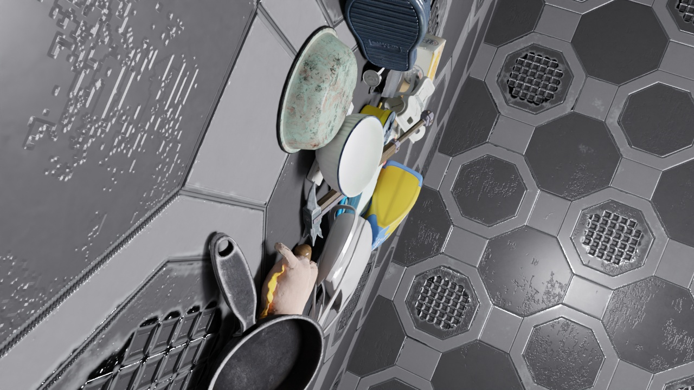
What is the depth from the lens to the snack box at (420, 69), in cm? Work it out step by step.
Opposite edges: (436, 35), (402, 97)
Physical span across the line of sight: about 15.6 cm
Apparent span = sqrt((436 - 402)^2 + (97 - 35)^2) = 71 px
Focal length: about 500 px
Distance from the camera = focal length * physical span / apparent span = 500 * 15.6 / 71 = 109.9 cm
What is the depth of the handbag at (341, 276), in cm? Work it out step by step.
Opposite edges: (359, 213), (321, 326)
Physical span across the line of sight: about 21.4 cm
Apparent span = sqrt((359 - 321)^2 + (326 - 213)^2) = 119 px
Distance from the camera = focal length * physical span / apparent span = 500 * 21.4 / 119 = 89.9 cm
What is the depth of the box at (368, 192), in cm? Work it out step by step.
Opposite edges: (397, 147), (352, 208)
Physical span across the line of sight: about 15.2 cm
Apparent span = sqrt((397 - 352)^2 + (208 - 147)^2) = 76 px
Distance from the camera = focal length * physical span / apparent span = 500 * 15.2 / 76 = 100.0 cm
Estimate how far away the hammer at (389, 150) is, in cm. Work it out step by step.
Opposite edges: (429, 110), (308, 235)
Physical span across the line of sight: about 29.2 cm
Apparent span = sqrt((429 - 308)^2 + (235 - 110)^2) = 174 px
Distance from the camera = focal length * physical span / apparent span = 500 * 29.2 / 174 = 83.9 cm
